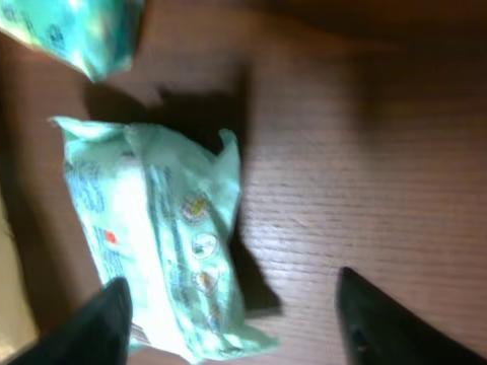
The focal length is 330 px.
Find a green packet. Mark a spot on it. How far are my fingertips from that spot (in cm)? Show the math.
Where the fingertips would meet: pixel (224, 301), depth ≈ 9.5 cm
Green packet: pixel (154, 188), depth ≈ 10.4 cm
Ahead = object depth − fingertip depth = 10.4 − 9.5 = 0.9 cm
Right of the fingertips ≈ -2.2 cm
Down from the fingertips ≈ -3.3 cm
Total distance = √(ahead² + right² + down²) = √(0.9² + (-2.2)² + (-3.3)²) = 4.1 cm
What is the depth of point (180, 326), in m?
0.122
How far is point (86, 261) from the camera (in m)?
0.173
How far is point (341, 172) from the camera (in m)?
0.126
